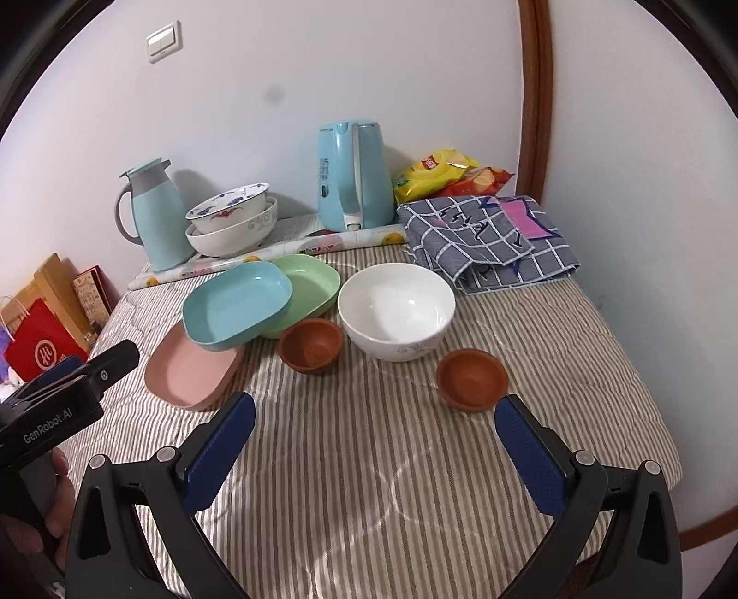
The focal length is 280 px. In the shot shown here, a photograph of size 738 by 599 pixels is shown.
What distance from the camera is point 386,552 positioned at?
0.170 m

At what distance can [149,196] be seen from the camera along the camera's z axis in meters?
0.393

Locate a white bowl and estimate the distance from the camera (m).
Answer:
(397,311), 0.337 m

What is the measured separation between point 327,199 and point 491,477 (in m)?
0.473

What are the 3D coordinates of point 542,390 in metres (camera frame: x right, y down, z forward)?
(0.182, 0.082, 0.264)

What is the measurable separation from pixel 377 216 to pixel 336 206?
0.077 m

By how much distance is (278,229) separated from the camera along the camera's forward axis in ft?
1.841

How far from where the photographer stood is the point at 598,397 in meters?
0.243

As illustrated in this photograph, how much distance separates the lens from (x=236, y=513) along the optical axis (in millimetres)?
191

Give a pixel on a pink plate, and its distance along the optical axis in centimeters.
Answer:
(194, 373), 30.4 centimeters

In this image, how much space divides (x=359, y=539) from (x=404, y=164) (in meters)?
0.652

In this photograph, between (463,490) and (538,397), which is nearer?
(463,490)

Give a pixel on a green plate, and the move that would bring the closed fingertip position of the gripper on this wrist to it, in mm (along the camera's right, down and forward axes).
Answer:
(307,284), offset (-101, -82, 283)

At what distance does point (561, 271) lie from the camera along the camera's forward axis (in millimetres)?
369

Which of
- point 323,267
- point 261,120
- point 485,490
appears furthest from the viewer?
point 261,120

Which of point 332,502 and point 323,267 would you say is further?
point 323,267

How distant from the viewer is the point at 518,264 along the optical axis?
0.397 meters

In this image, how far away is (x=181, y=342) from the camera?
33.5 centimetres

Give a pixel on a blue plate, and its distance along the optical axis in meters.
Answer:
(238, 307), 0.343 meters

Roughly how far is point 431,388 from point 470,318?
0.115 m

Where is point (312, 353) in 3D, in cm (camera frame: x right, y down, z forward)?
(-7.2, 4.5, 31.7)
